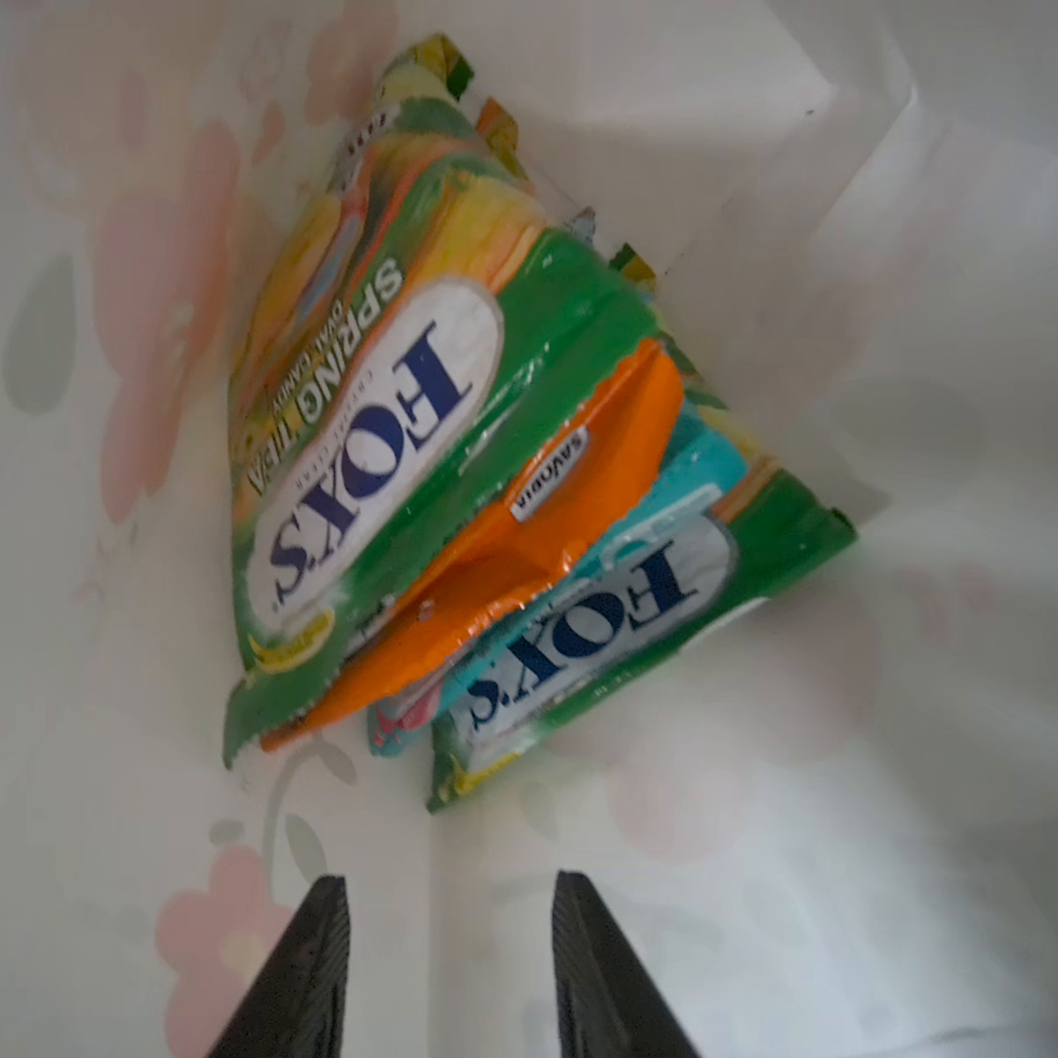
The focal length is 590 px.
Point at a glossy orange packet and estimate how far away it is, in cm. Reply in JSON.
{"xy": [586, 479], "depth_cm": 12.2}
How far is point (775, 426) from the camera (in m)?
0.19
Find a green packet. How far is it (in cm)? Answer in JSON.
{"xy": [763, 538], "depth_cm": 15.0}
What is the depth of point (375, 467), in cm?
14.0
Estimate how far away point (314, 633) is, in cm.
15.3
